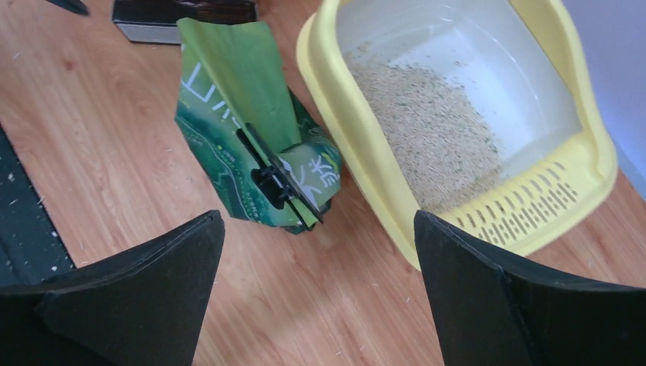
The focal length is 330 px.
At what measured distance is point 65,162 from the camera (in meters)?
0.442

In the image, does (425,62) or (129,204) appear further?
(425,62)

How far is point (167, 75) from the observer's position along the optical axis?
46.4 cm

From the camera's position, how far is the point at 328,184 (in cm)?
30.6

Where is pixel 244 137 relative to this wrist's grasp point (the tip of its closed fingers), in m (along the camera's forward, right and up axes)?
(0.108, -0.053, 0.052)

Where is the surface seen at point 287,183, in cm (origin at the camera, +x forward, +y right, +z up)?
(24.8, -2.4, -0.1)

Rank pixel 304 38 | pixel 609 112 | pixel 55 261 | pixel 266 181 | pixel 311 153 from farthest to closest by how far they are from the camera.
pixel 609 112 > pixel 55 261 > pixel 304 38 > pixel 311 153 > pixel 266 181

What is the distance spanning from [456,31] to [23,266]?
0.671 metres

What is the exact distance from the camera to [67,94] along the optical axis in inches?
17.91

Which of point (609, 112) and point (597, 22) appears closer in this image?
point (597, 22)

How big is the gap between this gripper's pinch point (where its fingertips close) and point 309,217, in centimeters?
11.3

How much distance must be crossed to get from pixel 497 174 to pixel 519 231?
126 mm

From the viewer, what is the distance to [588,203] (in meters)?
0.353

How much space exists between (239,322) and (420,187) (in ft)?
0.967

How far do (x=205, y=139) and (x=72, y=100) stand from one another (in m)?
0.271

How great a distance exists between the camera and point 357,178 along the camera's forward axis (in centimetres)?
36.5

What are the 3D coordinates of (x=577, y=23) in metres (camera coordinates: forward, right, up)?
(0.444, 0.353, 0.217)

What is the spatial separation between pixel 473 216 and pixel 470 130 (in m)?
0.155

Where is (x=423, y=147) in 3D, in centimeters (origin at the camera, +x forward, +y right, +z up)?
(44.7, 14.2, 4.6)

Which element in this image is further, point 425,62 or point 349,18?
point 425,62

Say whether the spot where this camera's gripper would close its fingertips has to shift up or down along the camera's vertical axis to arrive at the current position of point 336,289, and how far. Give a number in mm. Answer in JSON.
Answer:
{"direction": "down", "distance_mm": 124}

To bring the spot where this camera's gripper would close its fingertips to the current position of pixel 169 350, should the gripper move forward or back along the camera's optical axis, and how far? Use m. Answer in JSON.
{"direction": "back", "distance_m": 0.053}

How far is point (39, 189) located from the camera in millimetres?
435

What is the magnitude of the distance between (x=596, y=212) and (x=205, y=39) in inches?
21.41

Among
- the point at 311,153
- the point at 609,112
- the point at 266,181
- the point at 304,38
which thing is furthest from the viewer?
the point at 609,112

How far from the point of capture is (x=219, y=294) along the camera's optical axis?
42.4 cm

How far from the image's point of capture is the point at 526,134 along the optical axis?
0.458 metres
